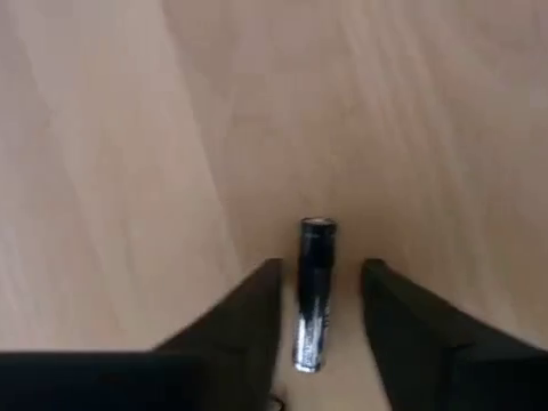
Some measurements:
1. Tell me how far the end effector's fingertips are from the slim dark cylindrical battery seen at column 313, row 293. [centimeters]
2.2 centimeters.
